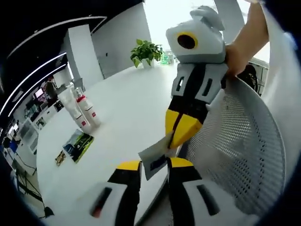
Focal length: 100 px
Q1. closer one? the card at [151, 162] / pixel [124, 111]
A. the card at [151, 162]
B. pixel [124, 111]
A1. A.

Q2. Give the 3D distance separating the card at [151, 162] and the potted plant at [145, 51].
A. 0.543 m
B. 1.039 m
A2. B.

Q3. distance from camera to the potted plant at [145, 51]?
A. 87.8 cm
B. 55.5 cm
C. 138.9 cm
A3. A.

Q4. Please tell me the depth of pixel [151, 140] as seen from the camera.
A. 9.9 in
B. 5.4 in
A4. A.

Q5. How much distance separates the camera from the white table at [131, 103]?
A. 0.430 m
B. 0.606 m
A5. A.

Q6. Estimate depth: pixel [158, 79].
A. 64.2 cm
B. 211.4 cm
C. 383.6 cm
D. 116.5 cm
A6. A.

